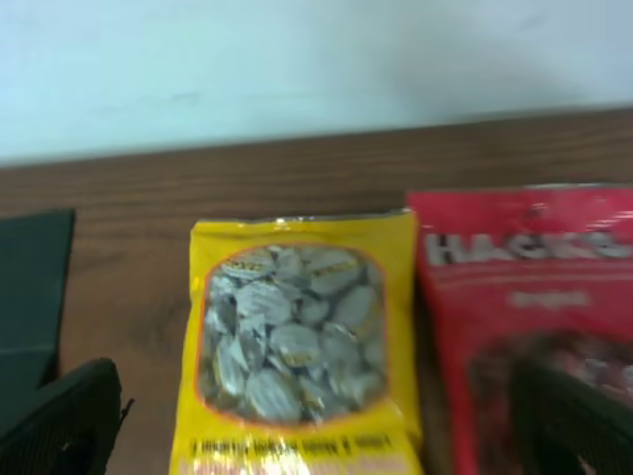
**Which of the surface at (x=70, y=325) and the yellow snack packet seen at (x=298, y=345) is the camera farther from?**
The surface at (x=70, y=325).

**Which of the red packet seen at (x=549, y=317) and the surface at (x=404, y=194) is the camera farther from?**
The surface at (x=404, y=194).

**Which of the surface at (x=591, y=153) and the surface at (x=0, y=368) is the camera farther from?**
The surface at (x=591, y=153).

**Which of the surface at (x=459, y=404) and the surface at (x=228, y=71) is the camera farther from?**
The surface at (x=228, y=71).

**How far away from the viewer does the surface at (x=482, y=302) sit? Round it.**
18 cm.

**Checking: how far is the red packet seen at (x=549, y=317) from the yellow snack packet seen at (x=298, y=345)? Round it.**
10 cm.

